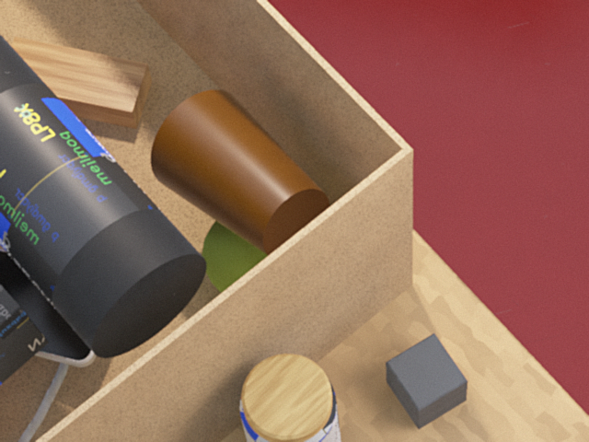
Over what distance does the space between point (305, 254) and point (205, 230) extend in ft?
0.75

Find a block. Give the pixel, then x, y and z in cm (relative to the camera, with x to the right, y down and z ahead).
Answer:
(90, 81), at (-14.9, -10.2, 146.1)

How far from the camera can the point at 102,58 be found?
1.47m

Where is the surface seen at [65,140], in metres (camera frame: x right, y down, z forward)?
(-0.139, -0.049, 1.217)

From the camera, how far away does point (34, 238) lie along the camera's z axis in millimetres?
1197

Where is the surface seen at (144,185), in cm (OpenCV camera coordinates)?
(-11.0, -2.6, 145.5)

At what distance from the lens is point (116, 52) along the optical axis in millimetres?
1501

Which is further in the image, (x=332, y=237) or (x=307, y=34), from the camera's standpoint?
(x=307, y=34)

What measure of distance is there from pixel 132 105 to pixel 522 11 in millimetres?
989

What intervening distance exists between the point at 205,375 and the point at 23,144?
186mm

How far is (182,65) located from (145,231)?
0.33 m

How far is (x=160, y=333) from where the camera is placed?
140.8cm

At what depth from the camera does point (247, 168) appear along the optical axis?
4.286ft

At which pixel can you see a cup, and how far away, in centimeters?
[235,170], 130.9 centimeters

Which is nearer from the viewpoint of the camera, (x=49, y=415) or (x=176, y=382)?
(x=176, y=382)

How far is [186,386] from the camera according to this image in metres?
1.25

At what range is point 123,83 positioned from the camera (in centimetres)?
145.9

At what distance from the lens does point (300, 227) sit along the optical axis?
1312 mm

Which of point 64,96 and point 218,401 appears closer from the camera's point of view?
point 218,401
